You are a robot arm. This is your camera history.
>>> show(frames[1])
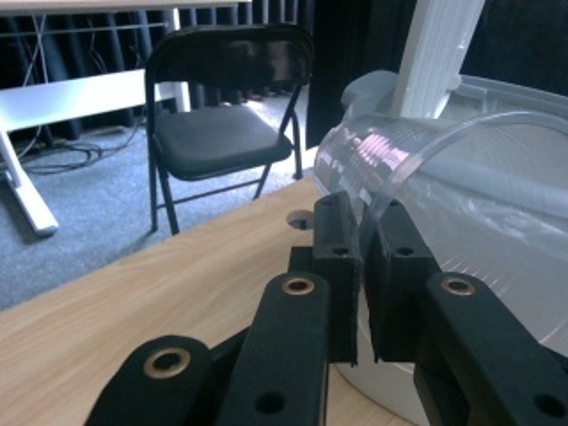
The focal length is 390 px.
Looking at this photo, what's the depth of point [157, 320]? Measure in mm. About 414 millimetres
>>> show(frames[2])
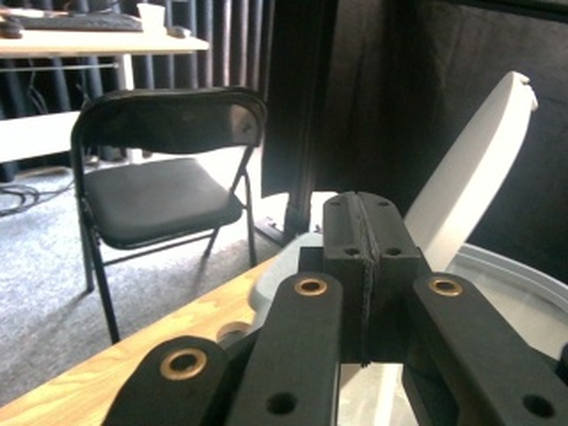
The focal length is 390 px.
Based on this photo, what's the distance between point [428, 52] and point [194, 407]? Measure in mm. About 1363 millimetres
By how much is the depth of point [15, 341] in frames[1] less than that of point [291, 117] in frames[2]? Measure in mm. 1030 millimetres
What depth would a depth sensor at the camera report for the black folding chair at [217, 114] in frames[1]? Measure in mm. About 1272 millimetres
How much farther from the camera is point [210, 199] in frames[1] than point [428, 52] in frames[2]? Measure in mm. 398 millimetres
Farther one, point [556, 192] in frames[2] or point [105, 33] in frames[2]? Point [105, 33] in frames[2]
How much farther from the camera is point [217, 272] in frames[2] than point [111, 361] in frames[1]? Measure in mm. 1061 millimetres
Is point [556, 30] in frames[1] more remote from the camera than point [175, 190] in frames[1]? No
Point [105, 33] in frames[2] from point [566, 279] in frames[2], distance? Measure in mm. About 1693 millimetres
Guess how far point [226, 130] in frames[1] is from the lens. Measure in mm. About 1174 millimetres
